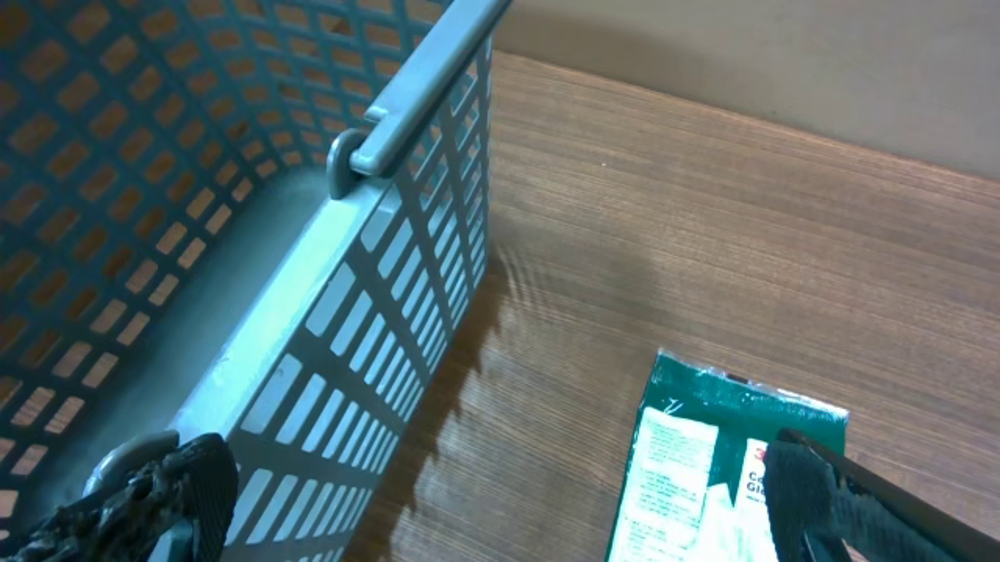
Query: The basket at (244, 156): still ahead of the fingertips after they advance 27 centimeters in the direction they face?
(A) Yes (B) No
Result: (A) Yes
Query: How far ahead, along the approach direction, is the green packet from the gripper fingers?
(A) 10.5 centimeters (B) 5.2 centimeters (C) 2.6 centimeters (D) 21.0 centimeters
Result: (D) 21.0 centimeters
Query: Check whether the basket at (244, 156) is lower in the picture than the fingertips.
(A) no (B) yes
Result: (A) no
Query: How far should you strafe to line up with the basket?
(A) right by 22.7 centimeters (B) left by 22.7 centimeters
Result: (B) left by 22.7 centimeters
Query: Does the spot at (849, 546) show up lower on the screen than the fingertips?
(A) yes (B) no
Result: (A) yes
